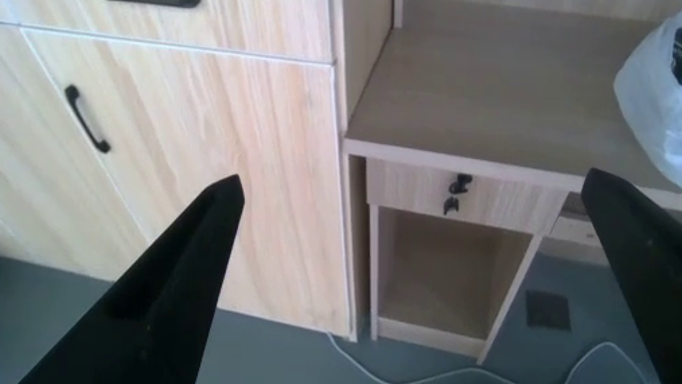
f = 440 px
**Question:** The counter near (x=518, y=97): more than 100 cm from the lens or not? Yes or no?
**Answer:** No

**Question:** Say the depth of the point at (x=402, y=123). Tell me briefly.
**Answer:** Estimated at 61.8 cm.

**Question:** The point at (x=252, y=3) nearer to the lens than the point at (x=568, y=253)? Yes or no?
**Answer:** Yes

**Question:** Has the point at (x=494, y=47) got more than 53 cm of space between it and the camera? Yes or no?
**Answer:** Yes

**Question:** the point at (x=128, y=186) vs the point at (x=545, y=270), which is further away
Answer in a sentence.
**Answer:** The point at (x=545, y=270) lies farther out.

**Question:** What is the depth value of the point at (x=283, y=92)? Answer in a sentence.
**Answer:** That's 57.1 cm.

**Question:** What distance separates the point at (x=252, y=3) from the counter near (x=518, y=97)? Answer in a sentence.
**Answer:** They're about 39.5 cm apart.

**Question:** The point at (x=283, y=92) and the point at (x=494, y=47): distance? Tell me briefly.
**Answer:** Approximately 38.2 cm.

